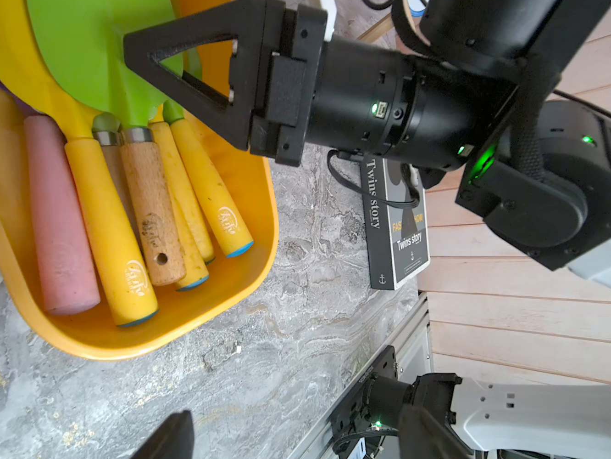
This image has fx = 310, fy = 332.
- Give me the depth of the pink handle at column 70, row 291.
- 0.155 meters
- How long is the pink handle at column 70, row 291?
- 0.098 meters
